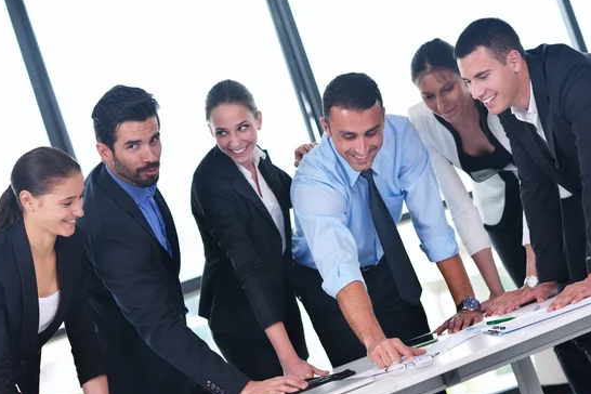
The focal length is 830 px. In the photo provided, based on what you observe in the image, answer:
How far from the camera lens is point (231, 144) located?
2.89m

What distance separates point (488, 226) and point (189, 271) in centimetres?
158

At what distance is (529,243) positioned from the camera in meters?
2.99

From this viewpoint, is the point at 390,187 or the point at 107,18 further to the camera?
the point at 107,18

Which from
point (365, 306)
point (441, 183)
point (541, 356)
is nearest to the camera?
point (365, 306)

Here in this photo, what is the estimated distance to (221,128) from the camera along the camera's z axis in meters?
2.90

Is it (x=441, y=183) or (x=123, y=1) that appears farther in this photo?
(x=123, y=1)

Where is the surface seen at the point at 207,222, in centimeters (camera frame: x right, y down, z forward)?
(-31, 9, 287)

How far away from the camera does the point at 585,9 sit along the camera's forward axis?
5.00 meters

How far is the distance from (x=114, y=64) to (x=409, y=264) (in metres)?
2.20

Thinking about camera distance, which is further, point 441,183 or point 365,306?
point 441,183

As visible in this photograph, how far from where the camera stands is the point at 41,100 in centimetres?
406

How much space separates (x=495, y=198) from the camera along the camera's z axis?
323 cm

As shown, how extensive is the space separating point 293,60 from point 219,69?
0.41 metres

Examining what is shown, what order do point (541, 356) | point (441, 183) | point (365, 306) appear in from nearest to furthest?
point (365, 306)
point (441, 183)
point (541, 356)

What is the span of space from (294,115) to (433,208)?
6.09ft

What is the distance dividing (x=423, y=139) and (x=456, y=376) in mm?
1342

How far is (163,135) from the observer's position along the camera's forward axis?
14.2 ft

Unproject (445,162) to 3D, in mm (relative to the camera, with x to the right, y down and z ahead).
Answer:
(571, -130, 3157)

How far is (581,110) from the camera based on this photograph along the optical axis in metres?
2.38

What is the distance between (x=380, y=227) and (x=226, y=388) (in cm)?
73

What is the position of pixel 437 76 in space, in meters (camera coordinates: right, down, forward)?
(0.52, -0.44, 3.00)

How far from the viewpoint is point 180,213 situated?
4.18 metres
